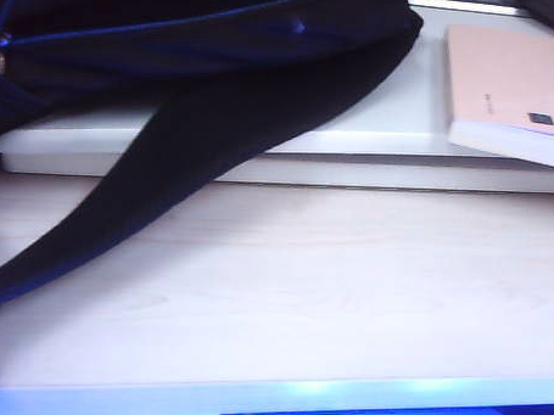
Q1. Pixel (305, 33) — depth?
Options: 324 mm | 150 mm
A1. 324 mm

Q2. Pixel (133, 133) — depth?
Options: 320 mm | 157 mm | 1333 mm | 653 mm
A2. 320 mm

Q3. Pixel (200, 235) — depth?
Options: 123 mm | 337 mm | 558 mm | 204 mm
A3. 337 mm

